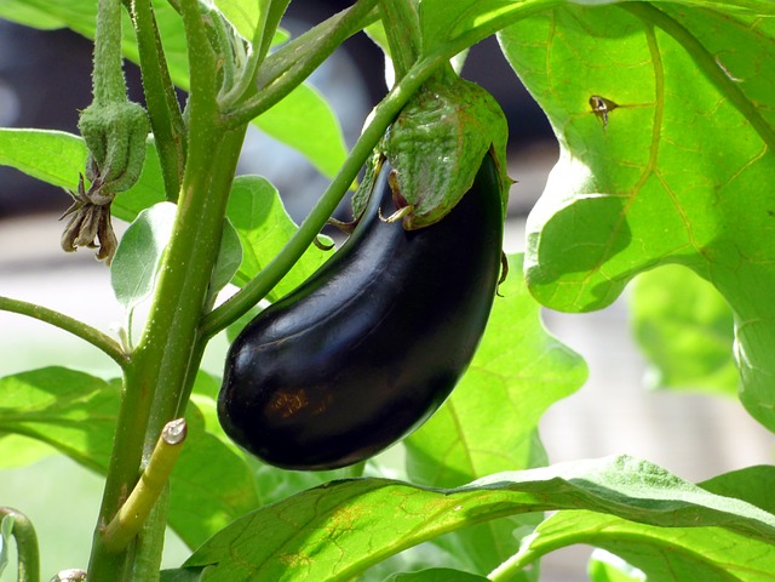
Of the plant stem at <322, 204> and the fuzzy stem at <147, 488>, the object with the longer maximum extent is the plant stem.
The span of the eggplant from edge to edge is 6.6 centimetres.
The green calyx at <443, 148> is roughly 4.9 centimetres across.
The real width of the fuzzy stem at <147, 488> is roughly 0.9 centimetres.
The eggplant sits 68.4 centimetres from the camera.
